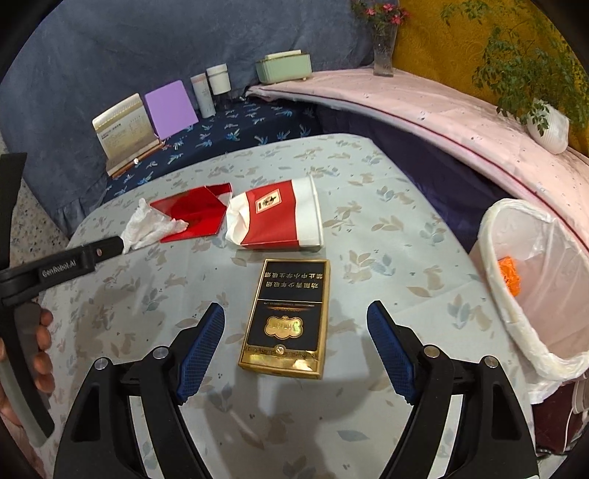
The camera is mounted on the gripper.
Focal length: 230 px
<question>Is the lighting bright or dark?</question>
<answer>Fairly bright and even</answer>
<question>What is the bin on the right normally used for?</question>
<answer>It is normally used for holding rubbish.</answer>
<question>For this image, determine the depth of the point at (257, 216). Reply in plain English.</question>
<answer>Roughly 20.7 centimeters from the viewpoint.</answer>
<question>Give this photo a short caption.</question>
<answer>A gripper reaches over a patterned table with a black and gold box and a red and white package on it.</answer>
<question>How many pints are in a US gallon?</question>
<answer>There are eight pints in a US gallon.</answer>
